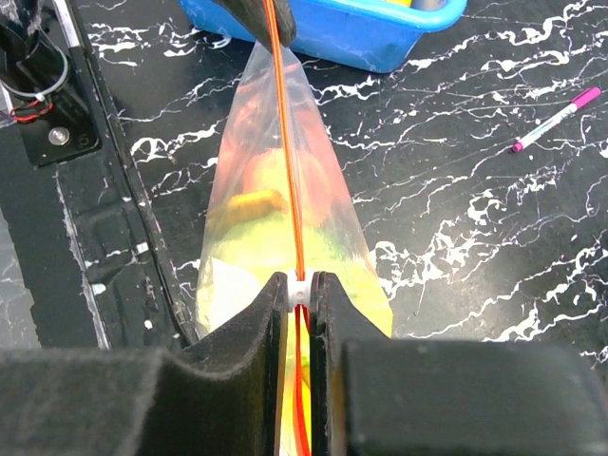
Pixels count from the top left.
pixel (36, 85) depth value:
409 mm
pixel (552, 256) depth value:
433 mm
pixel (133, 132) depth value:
443 mm
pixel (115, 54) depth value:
464 mm
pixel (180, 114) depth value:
450 mm
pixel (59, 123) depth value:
434 mm
